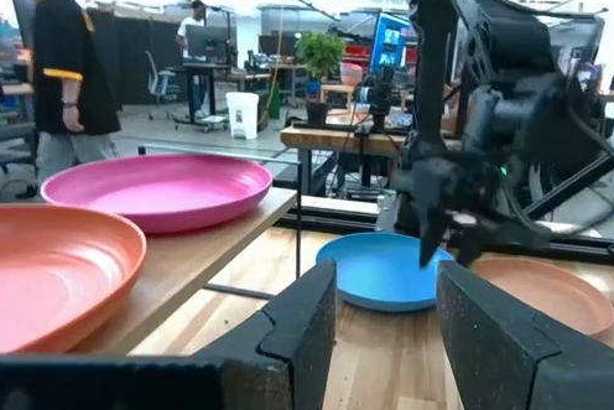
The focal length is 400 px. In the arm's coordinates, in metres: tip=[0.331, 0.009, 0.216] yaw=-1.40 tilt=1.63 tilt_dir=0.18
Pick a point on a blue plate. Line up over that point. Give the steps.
Blue plate: pixel (384, 284)
Spot straight below the gripper: below the image
Gap right in the image ≈ 0.038 m
Gap up in the image ≈ 0.396 m
Image right, in the arm's axes = (cos(yaw), sin(yaw)) = (cos(-1.40), sin(-1.40)) = (0.170, -0.985)
Image up, in the arm's axes = (-sin(yaw), cos(yaw)) = (0.985, 0.170)
Move = gap right * image right + gap up * image up = 0.038 * (0.170, -0.985) + 0.396 * (0.985, 0.170) = (0.397, 0.030) m
Goal = tip + move = (0.331, 0.009) + (0.397, 0.030) = (0.728, 0.039) m
Length of the move = sqrt(0.397^2 + 0.030^2) = 0.398 m
Lined up before the move (within 0.02 m)? 0.398 >= 0.02, so no
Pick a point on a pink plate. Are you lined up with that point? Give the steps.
Pink plate: pixel (175, 192)
Spot straight below the gripper: below the image
Gap right in the image ≈ -0.188 m
Gap up in the image ≈ 0.284 m
Image right, in the arm's axes = (cos(yaw), sin(yaw)) = (cos(-1.40), sin(-1.40)) = (0.170, -0.985)
Image up, in the arm's axes = (-sin(yaw), cos(yaw)) = (0.985, 0.170)
Move = gap right * image right + gap up * image up = -0.188 * (0.170, -0.985) + 0.284 * (0.985, 0.170) = (0.248, 0.233) m
Goal = tip + move = (0.331, 0.009) + (0.248, 0.233) = (0.579, 0.242) m
Length of the move = sqrt(0.248^2 + 0.233^2) = 0.340 m
Lined up (within 0.02 m)? 0.340 >= 0.02, so no
